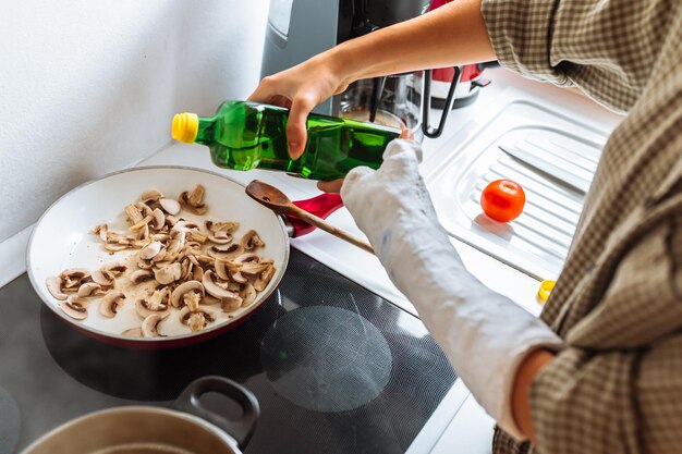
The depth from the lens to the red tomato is 126cm.
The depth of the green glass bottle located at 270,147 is 108cm.
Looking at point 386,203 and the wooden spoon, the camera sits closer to point 386,203.
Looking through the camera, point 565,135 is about 147cm away.
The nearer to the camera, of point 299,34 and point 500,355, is point 500,355.
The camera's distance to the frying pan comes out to 116cm.
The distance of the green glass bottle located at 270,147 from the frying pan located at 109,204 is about 22cm.
